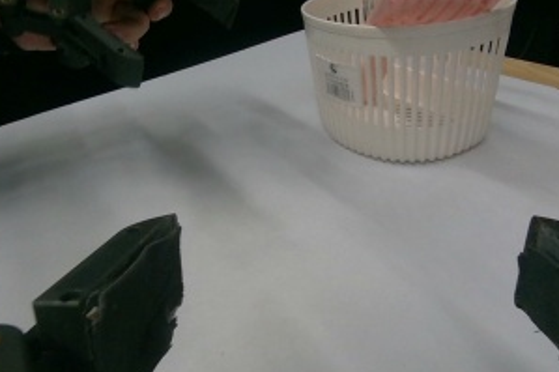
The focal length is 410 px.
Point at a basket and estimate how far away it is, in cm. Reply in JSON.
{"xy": [408, 83], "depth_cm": 26.6}
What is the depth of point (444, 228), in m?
0.248
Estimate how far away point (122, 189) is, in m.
0.333
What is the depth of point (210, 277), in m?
0.241
